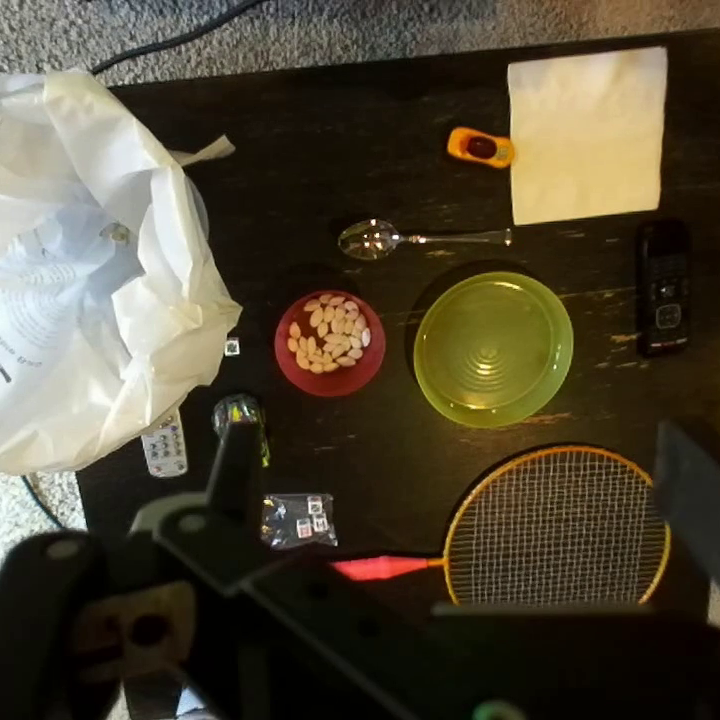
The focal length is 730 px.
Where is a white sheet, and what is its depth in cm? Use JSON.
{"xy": [585, 135], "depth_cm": 78.1}
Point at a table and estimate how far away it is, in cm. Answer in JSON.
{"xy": [318, 121], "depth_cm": 76.9}
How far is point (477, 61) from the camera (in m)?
0.755
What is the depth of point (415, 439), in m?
0.888
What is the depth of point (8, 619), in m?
0.095
